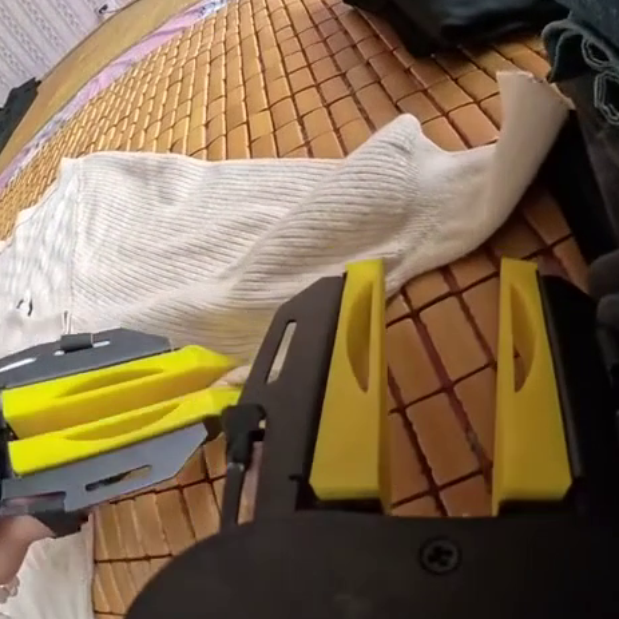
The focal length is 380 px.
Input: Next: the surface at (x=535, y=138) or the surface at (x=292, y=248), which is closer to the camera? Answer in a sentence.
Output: In this photo, of the surface at (x=535, y=138) and the surface at (x=292, y=248), the one closer to the camera is the surface at (x=535, y=138).
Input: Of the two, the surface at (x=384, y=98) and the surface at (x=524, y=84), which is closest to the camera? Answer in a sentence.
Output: In the depth comparison of the surface at (x=384, y=98) and the surface at (x=524, y=84), the closer one is the surface at (x=524, y=84).
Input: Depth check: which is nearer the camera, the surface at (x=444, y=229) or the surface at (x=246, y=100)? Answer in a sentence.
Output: In this photo, of the surface at (x=444, y=229) and the surface at (x=246, y=100), the one closer to the camera is the surface at (x=444, y=229).
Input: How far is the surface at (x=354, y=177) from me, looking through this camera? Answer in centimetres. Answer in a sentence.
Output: Measured from the camera, the surface at (x=354, y=177) is 17.7cm away.
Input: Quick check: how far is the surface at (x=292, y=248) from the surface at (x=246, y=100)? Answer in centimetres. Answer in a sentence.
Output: Measured point to point, the surface at (x=292, y=248) and the surface at (x=246, y=100) are 22.2cm apart.
